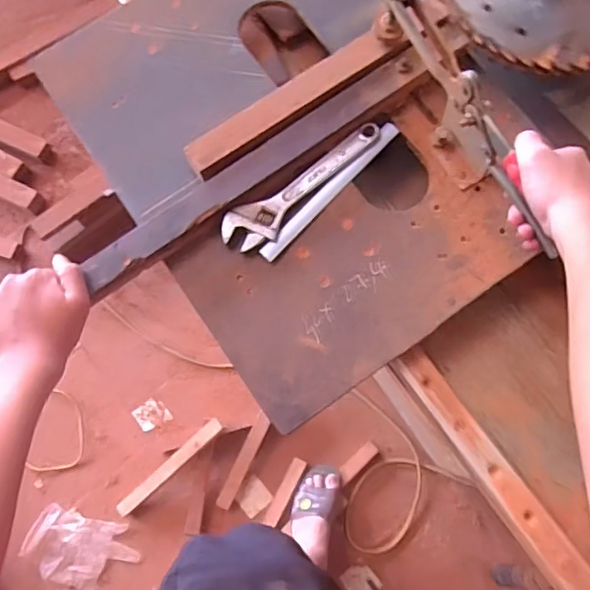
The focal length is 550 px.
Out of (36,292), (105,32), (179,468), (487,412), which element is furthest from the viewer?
(179,468)

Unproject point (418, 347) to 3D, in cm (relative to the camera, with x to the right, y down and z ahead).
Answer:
(12.6, 5.3, 56.1)

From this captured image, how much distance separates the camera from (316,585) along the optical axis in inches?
20.54

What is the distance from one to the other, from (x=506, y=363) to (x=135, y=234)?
40.1 cm

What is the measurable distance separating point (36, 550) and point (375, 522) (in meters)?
0.780

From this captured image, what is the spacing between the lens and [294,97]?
570 millimetres

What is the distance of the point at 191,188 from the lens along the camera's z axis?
0.561m

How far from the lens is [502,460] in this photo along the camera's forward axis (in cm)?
52.0

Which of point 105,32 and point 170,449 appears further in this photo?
point 170,449

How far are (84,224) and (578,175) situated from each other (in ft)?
4.062

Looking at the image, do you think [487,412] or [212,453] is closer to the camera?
[487,412]

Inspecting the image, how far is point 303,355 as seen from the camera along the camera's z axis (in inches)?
20.90

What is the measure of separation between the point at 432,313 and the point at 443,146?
0.584ft

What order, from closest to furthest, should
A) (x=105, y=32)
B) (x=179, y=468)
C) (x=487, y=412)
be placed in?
(x=487, y=412), (x=105, y=32), (x=179, y=468)

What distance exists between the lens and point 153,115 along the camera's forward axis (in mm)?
614

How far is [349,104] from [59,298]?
0.344 m

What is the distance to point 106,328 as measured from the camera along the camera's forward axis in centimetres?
142.2

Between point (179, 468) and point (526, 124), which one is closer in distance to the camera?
point (526, 124)

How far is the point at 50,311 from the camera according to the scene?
49.7 cm

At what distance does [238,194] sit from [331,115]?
0.419 feet

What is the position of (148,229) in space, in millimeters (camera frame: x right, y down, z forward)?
(-145, -65, 547)

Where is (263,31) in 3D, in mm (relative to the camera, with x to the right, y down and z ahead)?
(-38, -318, 668)

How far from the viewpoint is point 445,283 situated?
543 mm
